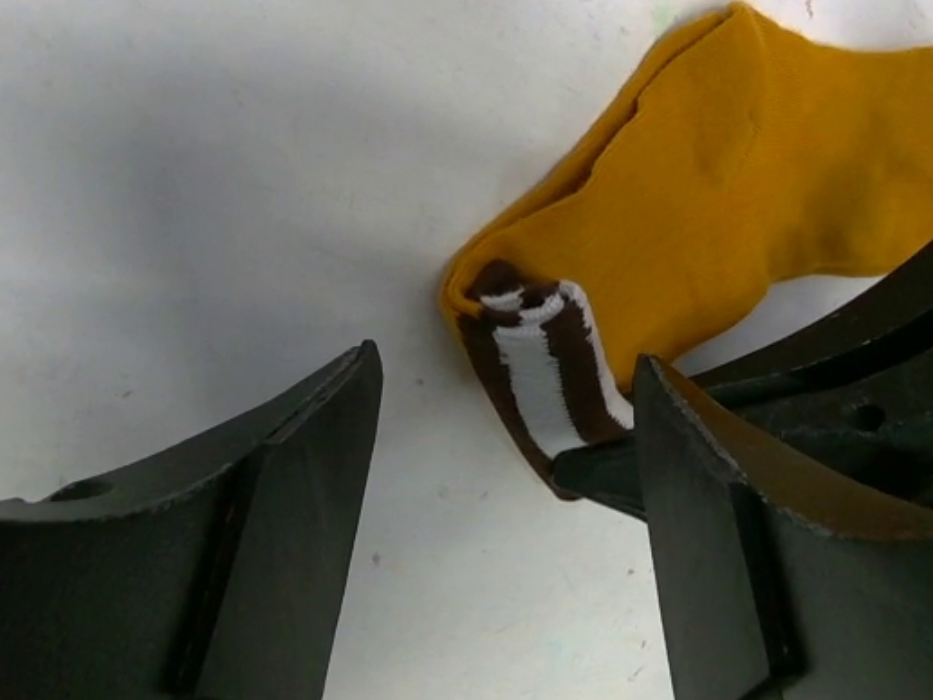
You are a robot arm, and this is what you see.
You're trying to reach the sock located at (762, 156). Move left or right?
right
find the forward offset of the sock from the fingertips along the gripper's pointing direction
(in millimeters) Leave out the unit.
88
